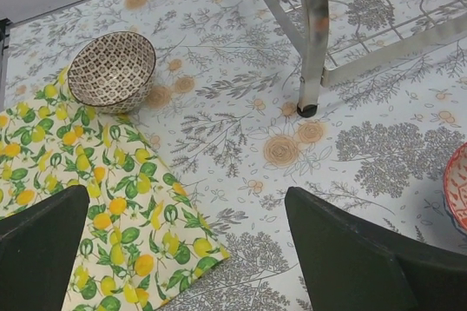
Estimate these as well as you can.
Distance from the claw tips to the dark grey patterned bowl located at (110, 73) is estimated at 37.2 centimetres.
Distance from the claw tips to the red diamond-patterned ceramic bowl located at (459, 171) is estimated at 30.7 centimetres.
